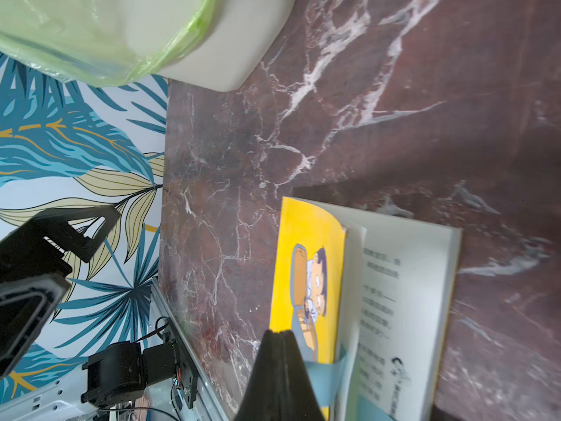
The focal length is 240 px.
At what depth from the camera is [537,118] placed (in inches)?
4.44

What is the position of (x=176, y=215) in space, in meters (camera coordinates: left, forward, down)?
(0.248, 0.558, 0.010)

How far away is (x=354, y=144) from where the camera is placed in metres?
0.19

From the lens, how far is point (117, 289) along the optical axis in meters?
0.69

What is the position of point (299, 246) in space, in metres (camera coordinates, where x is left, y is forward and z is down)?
(-0.017, 0.211, 0.029)

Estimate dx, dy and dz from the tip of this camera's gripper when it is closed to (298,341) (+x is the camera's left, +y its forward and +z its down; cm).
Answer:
(-1.6, 11.0, 5.6)

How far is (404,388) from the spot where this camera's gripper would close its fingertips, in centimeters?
10.4

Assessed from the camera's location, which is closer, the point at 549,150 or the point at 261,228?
the point at 549,150

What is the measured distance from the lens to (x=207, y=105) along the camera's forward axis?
1.376 feet

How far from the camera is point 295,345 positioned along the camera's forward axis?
0.08 metres

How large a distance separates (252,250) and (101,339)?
0.69 m

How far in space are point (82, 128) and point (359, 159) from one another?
0.71 m

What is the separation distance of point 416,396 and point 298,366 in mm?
116

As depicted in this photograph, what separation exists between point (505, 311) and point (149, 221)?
30.94 inches

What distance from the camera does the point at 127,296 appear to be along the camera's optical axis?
0.71 metres

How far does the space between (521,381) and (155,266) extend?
2.687 feet

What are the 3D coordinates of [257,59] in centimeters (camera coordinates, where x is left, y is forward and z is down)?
(2.8, 28.5, -17.2)

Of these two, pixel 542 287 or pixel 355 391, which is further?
pixel 355 391

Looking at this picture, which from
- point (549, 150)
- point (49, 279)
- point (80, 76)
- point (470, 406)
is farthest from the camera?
point (80, 76)

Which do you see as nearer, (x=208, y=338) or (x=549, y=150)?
(x=549, y=150)

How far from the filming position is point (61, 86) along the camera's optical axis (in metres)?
0.55

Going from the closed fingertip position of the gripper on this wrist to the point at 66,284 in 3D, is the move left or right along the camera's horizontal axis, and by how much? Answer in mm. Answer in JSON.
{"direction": "left", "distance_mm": 155}

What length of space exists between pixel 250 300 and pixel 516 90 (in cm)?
29.2

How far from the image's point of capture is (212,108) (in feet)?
1.32

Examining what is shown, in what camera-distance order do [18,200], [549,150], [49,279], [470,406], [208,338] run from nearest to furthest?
[549,150]
[470,406]
[49,279]
[208,338]
[18,200]

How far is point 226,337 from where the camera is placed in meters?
0.35

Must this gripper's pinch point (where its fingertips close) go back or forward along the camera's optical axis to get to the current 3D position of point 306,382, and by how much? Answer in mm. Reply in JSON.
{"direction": "back", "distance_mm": 27}
